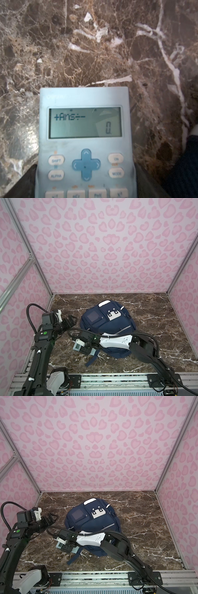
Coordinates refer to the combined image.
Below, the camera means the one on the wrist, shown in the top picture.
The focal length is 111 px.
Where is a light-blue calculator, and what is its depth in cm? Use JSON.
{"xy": [85, 145], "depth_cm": 8.8}
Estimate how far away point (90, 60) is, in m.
0.115
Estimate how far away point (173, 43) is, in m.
0.121
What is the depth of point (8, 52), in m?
0.112
